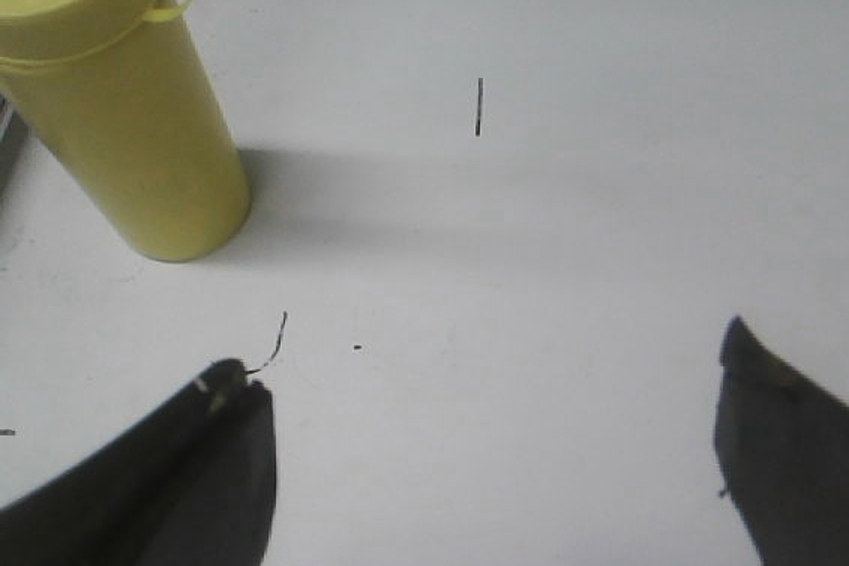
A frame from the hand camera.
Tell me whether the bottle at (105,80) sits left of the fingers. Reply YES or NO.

YES

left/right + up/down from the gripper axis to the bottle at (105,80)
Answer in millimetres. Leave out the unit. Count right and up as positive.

[-119, 26]

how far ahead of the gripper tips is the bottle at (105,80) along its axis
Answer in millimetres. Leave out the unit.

132

